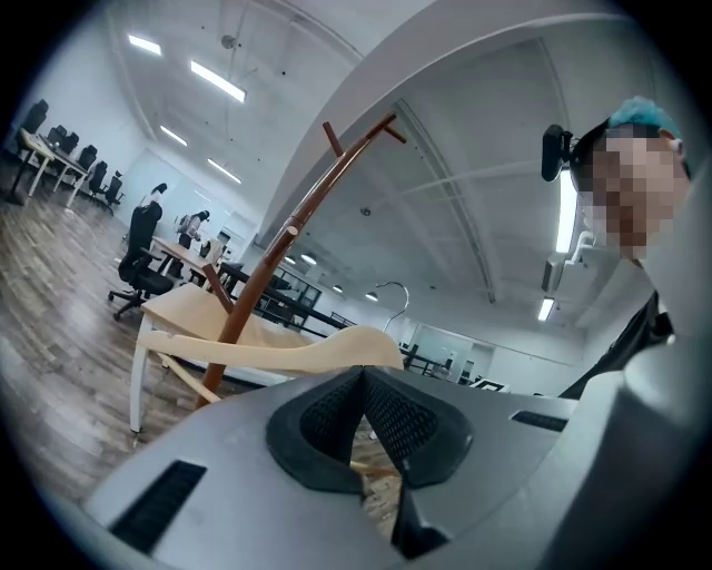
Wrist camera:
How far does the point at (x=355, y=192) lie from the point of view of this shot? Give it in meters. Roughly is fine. Estimated at 3.05 meters.
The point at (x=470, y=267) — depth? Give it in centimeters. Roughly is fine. Somewhere near 340 centimeters.
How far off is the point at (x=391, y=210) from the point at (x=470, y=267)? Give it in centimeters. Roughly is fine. Straight line: 220 centimeters.
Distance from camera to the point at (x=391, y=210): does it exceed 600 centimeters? No
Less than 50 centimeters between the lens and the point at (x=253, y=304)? Yes
